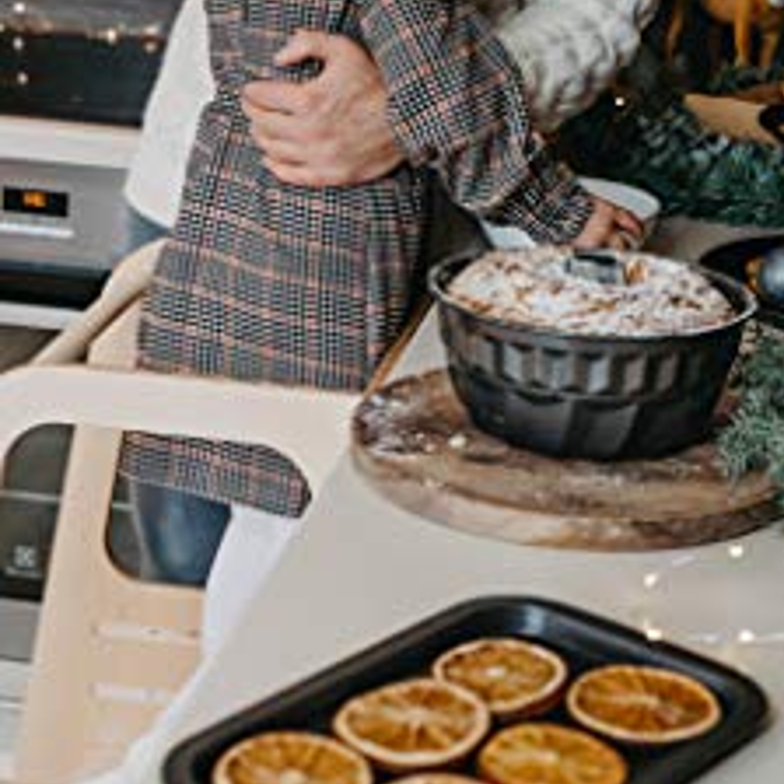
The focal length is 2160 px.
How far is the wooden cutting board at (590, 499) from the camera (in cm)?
137.7
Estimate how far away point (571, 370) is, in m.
1.40
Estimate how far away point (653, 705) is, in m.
1.09
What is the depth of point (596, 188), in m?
1.94
